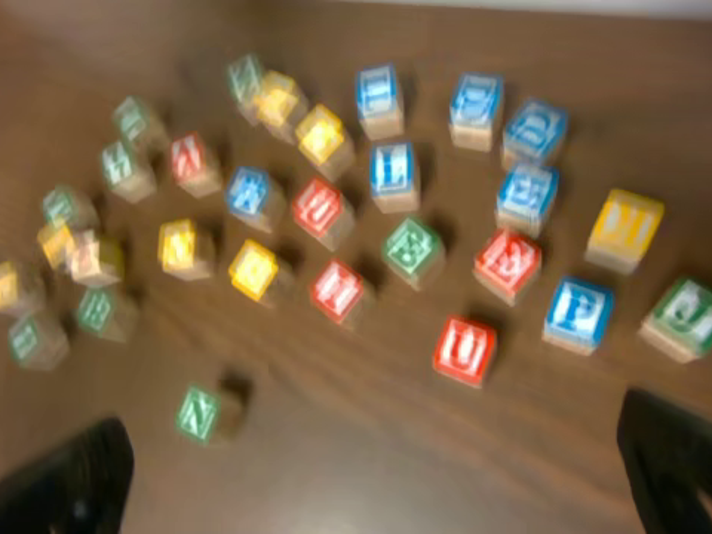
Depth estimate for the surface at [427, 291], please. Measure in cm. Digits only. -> 34.3
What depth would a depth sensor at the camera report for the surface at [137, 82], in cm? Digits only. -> 51.8
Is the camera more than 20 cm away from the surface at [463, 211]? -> yes
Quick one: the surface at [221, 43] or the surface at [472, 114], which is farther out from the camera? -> surface at [221, 43]
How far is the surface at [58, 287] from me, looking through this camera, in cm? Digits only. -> 46.3
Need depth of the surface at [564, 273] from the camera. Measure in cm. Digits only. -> 31.6
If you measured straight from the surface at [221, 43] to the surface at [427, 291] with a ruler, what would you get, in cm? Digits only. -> 34.5
